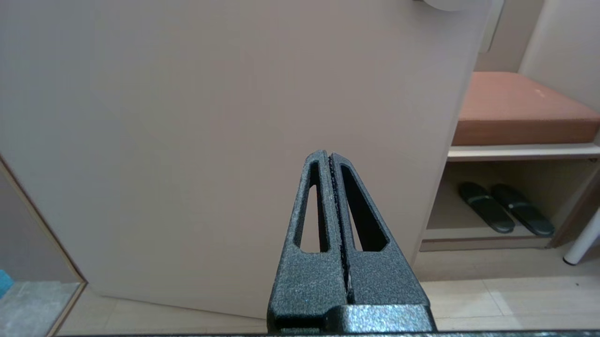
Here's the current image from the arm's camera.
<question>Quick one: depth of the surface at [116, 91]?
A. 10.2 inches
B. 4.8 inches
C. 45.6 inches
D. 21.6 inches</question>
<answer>D.</answer>
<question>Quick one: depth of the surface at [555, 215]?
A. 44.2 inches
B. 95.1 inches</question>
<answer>A.</answer>
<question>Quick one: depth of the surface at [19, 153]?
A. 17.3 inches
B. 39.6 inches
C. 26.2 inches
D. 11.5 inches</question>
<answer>C.</answer>
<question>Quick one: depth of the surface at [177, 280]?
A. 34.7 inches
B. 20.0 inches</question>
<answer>A.</answer>
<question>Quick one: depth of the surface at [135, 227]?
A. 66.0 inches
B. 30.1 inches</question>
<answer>B.</answer>
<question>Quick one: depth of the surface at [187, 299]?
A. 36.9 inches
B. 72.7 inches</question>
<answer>A.</answer>
